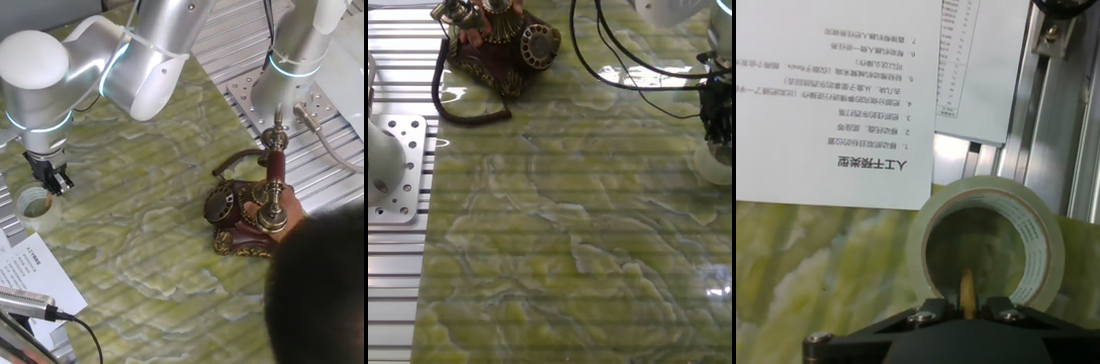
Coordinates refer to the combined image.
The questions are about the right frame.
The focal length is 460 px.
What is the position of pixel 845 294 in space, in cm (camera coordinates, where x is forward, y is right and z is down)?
(33.2, -5.0, 7.9)

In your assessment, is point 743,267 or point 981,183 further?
point 743,267

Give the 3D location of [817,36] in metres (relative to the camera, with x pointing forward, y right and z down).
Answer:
(0.371, -0.078, -0.114)

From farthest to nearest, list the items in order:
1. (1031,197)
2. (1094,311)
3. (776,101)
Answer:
(776,101), (1094,311), (1031,197)

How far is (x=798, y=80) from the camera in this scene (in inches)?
14.32

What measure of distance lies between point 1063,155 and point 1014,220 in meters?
0.072

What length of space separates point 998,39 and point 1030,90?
0.165 feet

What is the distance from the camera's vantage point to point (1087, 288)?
1.087ft

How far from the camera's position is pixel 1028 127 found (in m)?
0.359

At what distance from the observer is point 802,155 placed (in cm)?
35.2

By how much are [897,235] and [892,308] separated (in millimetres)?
52

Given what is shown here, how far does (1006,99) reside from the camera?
36.2 centimetres

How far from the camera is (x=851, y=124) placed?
357mm

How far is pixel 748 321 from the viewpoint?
0.329 meters

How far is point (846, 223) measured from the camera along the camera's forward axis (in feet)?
1.123

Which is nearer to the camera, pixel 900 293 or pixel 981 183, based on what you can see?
pixel 981 183

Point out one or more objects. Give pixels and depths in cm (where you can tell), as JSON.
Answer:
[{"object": "tape roll", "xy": [986, 242], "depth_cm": 33.9}, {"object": "printed sheet", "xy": [802, 96], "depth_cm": 36.1}, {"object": "thin tan stick", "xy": [965, 286]}]
